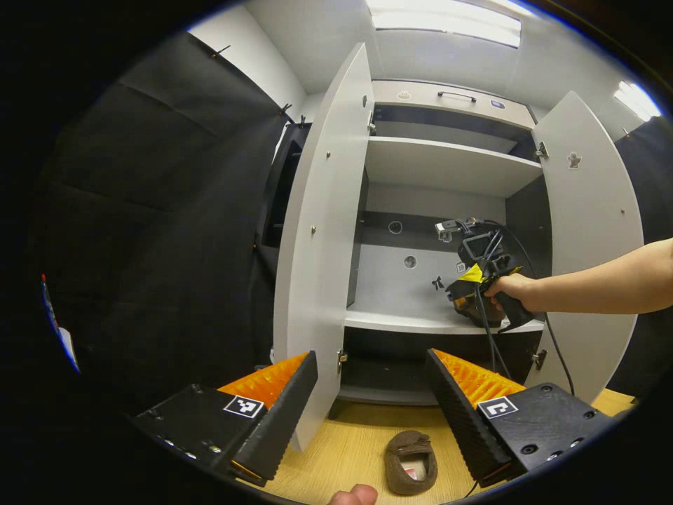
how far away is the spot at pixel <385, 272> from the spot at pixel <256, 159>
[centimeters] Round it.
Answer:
76
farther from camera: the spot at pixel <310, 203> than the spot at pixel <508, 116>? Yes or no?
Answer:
no
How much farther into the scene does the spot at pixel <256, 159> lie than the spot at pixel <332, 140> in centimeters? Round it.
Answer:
64
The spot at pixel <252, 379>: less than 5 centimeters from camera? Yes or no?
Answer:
no
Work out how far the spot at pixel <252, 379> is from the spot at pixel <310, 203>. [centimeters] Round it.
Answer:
16
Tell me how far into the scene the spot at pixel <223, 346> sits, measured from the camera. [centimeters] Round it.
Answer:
74
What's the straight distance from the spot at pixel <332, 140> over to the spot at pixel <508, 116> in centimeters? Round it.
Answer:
57
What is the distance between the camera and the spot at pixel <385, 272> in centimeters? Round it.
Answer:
65
